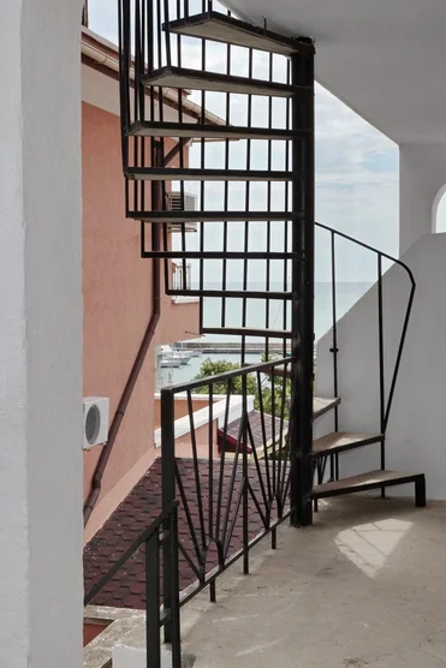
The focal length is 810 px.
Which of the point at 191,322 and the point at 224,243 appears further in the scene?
the point at 191,322

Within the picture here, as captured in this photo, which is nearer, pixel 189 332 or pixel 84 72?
pixel 84 72

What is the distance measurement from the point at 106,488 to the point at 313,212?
11.6ft

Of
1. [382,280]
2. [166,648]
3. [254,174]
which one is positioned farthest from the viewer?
[382,280]

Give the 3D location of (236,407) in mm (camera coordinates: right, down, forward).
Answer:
(181, 1011, 11132)

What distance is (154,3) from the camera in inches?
146

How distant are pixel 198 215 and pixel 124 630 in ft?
6.45

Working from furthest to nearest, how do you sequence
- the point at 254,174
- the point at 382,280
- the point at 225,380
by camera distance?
the point at 382,280
the point at 254,174
the point at 225,380

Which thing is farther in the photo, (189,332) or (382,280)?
(189,332)

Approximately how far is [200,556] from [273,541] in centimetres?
88

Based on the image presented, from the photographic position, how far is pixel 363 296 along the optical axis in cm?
484

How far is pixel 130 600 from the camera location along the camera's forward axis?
4.58 meters

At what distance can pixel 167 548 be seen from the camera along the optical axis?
250cm

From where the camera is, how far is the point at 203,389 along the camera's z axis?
18470 millimetres

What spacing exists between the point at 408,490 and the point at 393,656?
2.24 metres

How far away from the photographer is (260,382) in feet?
11.8

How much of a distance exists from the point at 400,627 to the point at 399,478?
1654mm

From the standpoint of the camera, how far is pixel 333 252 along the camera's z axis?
15.3 ft

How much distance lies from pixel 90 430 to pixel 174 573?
121 inches

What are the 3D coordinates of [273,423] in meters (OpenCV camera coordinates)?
(0.25, 0.44, 4.01)

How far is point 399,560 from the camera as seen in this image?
3.58 metres

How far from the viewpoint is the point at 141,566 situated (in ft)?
16.5

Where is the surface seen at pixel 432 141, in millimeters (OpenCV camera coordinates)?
(1919, -1771, 7466)
